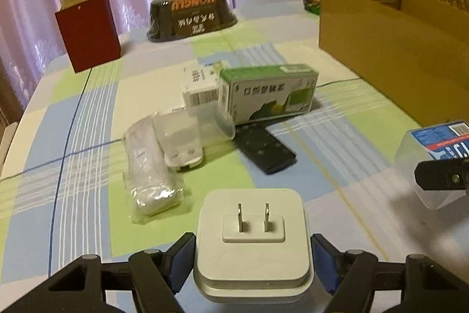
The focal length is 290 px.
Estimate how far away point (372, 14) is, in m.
0.322
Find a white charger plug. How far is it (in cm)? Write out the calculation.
Position in the image: (253, 243)
Endpoints: (196, 247), (310, 241)
Size in pixels = sqrt((310 - 196)^2 + (247 - 241)^2) = 114 px
Actual size ≈ 5.4 cm
Depth = focal length * actual size / size in pixels = 290 * 5.4 / 114 = 13.7 cm
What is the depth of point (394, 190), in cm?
25.7
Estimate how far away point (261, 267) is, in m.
0.121
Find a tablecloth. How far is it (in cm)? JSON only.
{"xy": [82, 139], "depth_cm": 33.8}
